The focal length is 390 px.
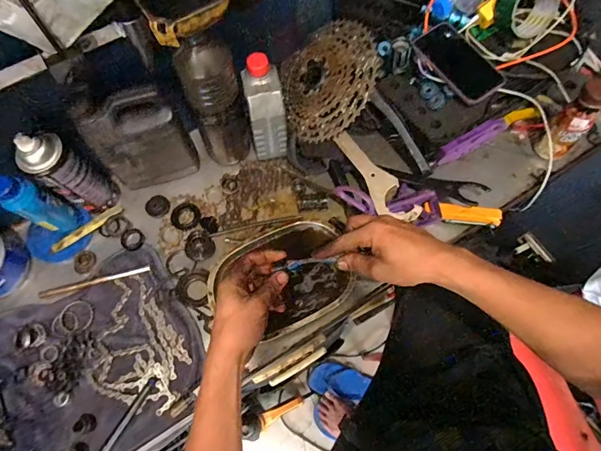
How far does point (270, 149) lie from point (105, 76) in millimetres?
257

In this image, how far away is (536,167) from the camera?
0.661 m

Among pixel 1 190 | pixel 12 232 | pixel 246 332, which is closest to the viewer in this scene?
pixel 246 332

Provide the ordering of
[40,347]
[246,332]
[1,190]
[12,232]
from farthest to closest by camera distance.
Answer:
1. [12,232]
2. [40,347]
3. [1,190]
4. [246,332]

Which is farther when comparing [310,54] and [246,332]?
[310,54]

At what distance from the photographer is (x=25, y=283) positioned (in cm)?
61.0

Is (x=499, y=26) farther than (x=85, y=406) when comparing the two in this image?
Yes

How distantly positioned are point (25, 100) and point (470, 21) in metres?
0.700

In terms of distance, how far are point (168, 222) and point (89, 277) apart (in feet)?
0.479

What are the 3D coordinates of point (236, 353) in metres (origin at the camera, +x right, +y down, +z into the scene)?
(-0.071, 0.144, 0.436)

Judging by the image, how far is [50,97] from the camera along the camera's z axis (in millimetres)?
475

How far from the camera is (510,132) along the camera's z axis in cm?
68.5

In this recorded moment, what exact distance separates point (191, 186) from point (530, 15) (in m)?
0.660

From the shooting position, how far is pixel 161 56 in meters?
0.502

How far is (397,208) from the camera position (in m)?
0.630

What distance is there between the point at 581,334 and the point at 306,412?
1.072 metres

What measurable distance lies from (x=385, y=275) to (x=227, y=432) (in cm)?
23.5

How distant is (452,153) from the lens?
1.987 feet

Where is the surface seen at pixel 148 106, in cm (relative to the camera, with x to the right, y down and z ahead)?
(-20.6, -16.2, 52.7)

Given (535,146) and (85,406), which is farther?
(535,146)

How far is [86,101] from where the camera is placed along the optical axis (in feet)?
1.620

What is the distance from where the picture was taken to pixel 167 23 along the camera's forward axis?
1.256ft

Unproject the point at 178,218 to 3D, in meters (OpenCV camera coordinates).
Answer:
(-0.200, -0.012, 0.636)
